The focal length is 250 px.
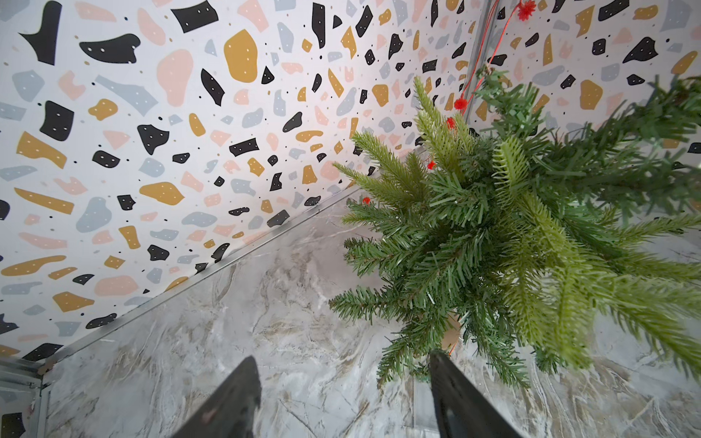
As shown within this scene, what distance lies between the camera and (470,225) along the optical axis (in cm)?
20.2

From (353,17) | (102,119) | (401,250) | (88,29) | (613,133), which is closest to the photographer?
(613,133)

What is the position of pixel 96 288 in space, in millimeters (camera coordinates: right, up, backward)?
(-447, -101, -441)

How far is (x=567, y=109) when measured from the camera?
0.594 m

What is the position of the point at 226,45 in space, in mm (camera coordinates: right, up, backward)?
(-178, 255, -367)

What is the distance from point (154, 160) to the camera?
390 mm

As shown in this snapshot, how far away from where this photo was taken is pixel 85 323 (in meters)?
0.463

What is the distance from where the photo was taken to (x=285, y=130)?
494 mm

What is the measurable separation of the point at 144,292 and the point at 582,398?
30.44 inches

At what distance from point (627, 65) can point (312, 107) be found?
2.087 ft

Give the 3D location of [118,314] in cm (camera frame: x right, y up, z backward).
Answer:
(-45.9, -16.3, -49.5)

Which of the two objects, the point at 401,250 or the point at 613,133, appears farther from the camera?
the point at 401,250

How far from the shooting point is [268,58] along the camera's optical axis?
40.9 cm

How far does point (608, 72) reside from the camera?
1.699ft

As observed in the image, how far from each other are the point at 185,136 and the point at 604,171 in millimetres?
489

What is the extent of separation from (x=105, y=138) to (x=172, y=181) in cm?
9.8

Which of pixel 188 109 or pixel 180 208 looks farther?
pixel 180 208

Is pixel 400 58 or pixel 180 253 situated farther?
pixel 400 58

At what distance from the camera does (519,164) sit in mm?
147

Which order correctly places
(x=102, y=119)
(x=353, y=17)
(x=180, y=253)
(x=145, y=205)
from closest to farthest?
(x=102, y=119), (x=145, y=205), (x=353, y=17), (x=180, y=253)

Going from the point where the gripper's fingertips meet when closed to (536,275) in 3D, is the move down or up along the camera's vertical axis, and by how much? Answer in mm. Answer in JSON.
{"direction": "up", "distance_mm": 23}

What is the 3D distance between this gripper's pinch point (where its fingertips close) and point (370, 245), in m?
0.141

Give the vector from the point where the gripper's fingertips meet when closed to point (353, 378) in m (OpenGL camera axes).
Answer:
(0.012, -0.174, -0.297)

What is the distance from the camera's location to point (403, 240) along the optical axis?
0.759 ft

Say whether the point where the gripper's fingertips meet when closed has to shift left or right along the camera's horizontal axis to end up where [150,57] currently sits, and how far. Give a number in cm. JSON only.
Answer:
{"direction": "left", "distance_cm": 25.8}

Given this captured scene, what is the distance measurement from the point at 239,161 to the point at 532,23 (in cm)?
72.7

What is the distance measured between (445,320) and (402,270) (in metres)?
0.061
